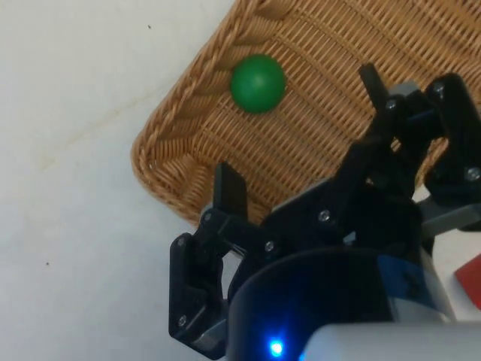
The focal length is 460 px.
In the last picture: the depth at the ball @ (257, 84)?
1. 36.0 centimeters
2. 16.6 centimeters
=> 1
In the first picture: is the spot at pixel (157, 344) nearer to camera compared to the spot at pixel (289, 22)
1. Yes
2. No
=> 2
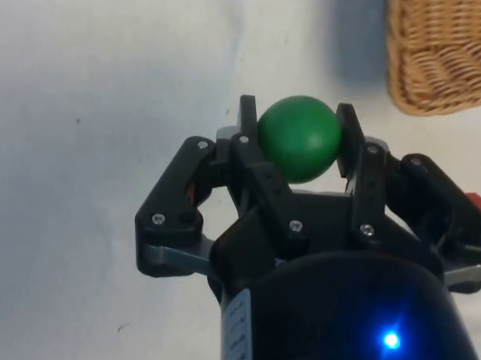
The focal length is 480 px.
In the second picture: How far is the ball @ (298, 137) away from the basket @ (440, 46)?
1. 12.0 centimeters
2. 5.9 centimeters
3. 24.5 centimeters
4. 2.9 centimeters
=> 3
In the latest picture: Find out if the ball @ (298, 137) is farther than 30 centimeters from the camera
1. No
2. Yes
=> 1
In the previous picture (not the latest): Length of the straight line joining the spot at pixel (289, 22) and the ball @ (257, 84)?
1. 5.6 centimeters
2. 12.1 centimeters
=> 1
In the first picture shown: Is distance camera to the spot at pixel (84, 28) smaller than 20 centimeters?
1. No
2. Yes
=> 1
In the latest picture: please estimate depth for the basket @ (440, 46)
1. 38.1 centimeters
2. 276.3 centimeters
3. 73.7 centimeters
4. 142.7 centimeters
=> 1
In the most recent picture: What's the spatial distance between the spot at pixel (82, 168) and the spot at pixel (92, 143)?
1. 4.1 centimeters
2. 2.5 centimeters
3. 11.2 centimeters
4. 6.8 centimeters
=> 2
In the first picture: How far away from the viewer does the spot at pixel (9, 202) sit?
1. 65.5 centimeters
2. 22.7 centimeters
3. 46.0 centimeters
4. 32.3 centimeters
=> 3
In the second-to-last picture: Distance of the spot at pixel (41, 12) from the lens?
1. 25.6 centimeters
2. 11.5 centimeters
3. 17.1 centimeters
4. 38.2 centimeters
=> 4
